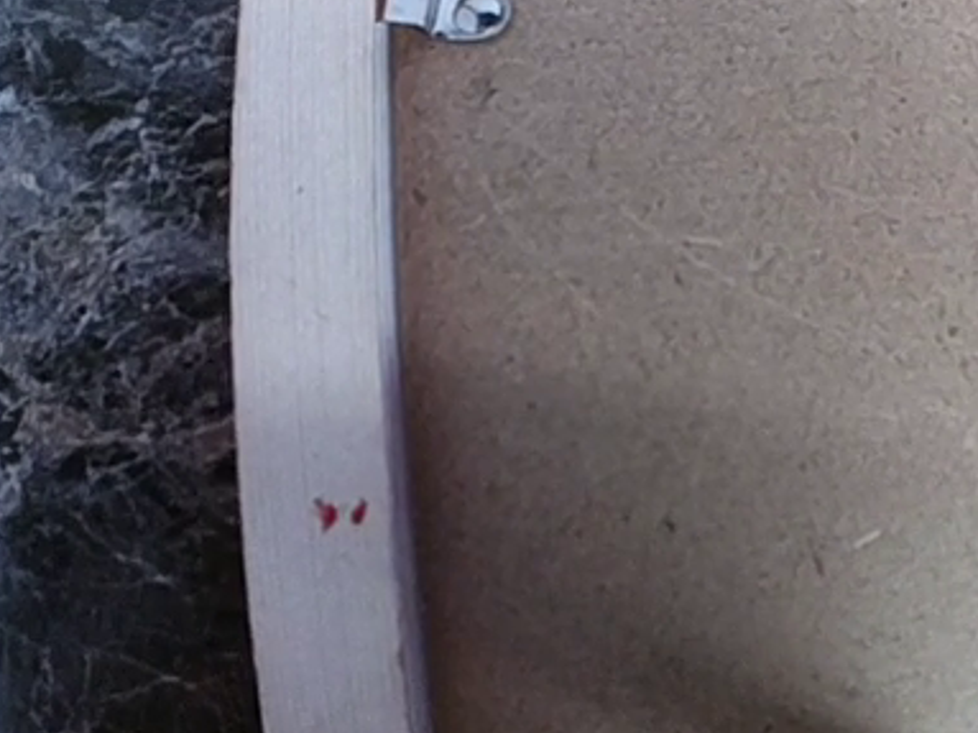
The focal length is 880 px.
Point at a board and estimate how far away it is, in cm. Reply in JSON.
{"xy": [312, 177], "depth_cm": 9.3}
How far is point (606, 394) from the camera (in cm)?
10.7
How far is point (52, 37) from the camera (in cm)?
9.5
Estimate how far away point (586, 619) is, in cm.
10.6
